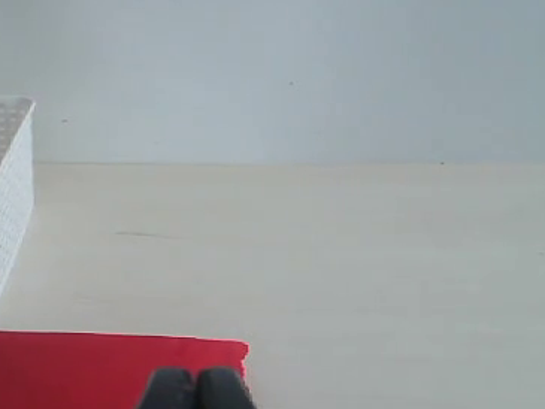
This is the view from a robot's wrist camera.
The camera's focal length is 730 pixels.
Q: Find which of point (x=438, y=311) and point (x=478, y=172) lies farther from the camera.
A: Point (x=478, y=172) is the more distant one.
Q: Next: point (x=512, y=294) or point (x=391, y=15), which is closer to the camera?
A: Point (x=512, y=294) sits closer.
